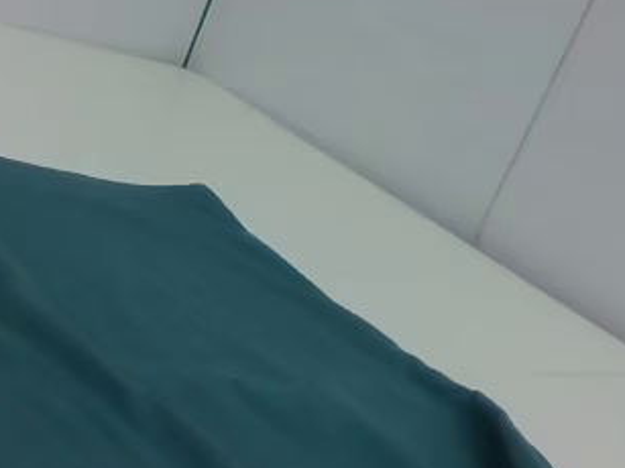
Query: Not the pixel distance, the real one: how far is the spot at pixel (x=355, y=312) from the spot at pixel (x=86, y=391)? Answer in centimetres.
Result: about 28.5 cm
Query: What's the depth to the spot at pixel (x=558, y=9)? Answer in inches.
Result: about 40.9 in
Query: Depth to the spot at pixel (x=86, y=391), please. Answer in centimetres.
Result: about 48.8 cm
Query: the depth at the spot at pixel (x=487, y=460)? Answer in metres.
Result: about 0.590 m
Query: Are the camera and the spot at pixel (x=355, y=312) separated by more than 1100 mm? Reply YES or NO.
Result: NO
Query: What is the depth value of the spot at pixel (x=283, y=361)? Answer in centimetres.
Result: about 60.9 cm
